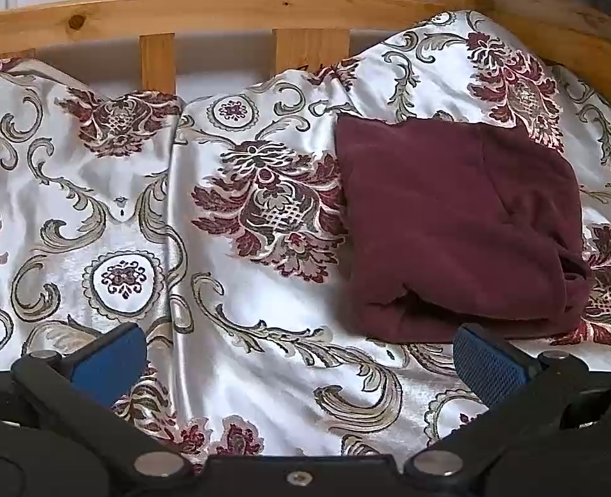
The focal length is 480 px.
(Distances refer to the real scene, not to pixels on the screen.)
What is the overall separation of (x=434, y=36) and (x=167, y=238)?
0.466m

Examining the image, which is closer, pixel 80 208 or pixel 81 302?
pixel 81 302

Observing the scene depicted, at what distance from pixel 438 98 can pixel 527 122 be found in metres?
0.120

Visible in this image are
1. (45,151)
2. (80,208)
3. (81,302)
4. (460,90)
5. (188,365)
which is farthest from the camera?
(460,90)

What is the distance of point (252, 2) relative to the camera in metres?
0.583

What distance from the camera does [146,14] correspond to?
534mm

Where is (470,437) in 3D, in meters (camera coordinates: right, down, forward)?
(0.026, 0.030, 0.069)

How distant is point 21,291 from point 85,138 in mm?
239

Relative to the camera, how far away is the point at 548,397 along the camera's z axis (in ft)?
0.255

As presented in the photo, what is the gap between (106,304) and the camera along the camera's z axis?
13.06 inches

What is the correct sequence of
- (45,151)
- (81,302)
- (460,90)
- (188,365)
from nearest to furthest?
(188,365) < (81,302) < (45,151) < (460,90)

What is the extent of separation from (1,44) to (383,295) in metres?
0.535

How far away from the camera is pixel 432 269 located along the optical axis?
1.176ft

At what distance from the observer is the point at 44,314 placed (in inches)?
12.32

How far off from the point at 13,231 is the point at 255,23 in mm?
421

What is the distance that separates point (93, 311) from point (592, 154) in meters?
0.584

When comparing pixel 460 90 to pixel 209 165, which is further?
pixel 460 90

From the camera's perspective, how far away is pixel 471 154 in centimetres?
47.2

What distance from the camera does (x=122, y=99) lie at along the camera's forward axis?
549 mm

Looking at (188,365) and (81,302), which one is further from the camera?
(81,302)

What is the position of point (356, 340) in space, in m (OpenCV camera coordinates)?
(0.037, 0.067, 0.342)

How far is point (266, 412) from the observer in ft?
0.904

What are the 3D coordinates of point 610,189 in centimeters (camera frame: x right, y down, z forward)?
(36.3, -6.4, 48.2)
